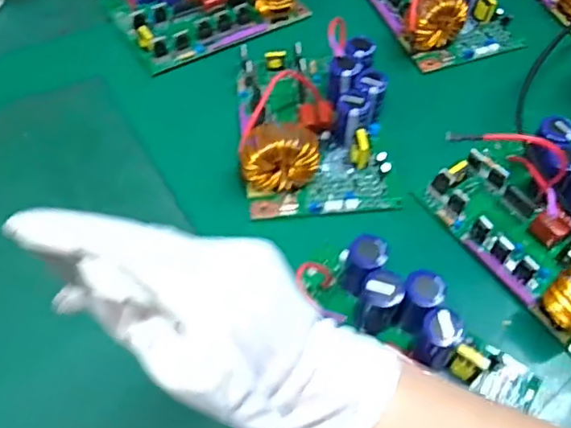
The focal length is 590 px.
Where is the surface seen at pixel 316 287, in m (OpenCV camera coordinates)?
(0.024, 0.058, 0.470)

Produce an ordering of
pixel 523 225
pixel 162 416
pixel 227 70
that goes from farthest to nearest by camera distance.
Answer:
pixel 227 70
pixel 523 225
pixel 162 416

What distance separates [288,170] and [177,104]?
0.15 metres

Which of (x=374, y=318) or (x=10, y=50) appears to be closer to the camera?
(x=374, y=318)

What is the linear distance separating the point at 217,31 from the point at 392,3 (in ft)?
0.67

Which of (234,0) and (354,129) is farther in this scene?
(234,0)

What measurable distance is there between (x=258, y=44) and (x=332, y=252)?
0.25 meters

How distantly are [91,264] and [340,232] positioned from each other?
30.1cm

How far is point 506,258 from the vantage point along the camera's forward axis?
0.49 metres

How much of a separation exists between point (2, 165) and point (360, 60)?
0.34 m

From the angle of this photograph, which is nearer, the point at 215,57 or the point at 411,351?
the point at 411,351

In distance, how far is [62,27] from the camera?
63.1 cm

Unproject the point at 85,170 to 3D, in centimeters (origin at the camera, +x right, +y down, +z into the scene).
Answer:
(-18.0, -3.9, 53.1)

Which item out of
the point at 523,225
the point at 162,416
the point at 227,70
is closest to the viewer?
the point at 162,416

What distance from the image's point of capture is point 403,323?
1.475ft

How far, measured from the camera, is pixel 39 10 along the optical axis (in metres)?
0.65

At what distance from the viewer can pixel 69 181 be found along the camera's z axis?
526 millimetres

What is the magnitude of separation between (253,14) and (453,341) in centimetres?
40.5

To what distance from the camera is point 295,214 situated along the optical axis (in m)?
0.51

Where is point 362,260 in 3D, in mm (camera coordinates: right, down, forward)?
(57, 34, 436)

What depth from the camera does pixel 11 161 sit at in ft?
1.72

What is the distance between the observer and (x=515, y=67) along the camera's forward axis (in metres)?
0.63

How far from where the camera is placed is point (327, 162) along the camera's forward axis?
1.758 feet
